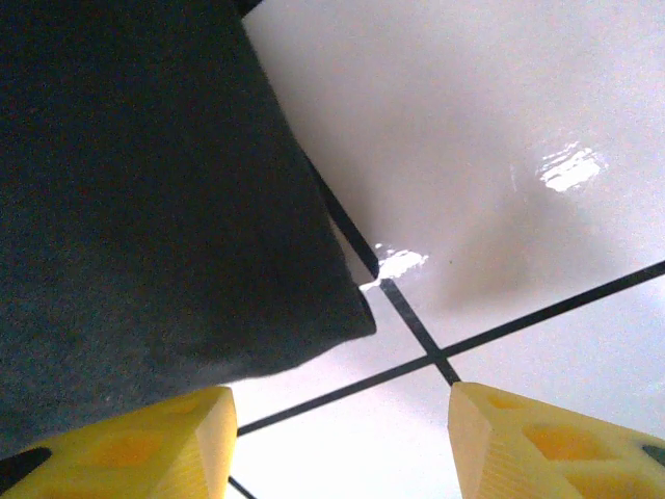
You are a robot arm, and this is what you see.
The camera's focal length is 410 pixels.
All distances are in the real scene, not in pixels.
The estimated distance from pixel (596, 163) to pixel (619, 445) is 57mm.
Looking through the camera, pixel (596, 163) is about 88mm away.
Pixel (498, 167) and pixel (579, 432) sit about 54mm from each other.
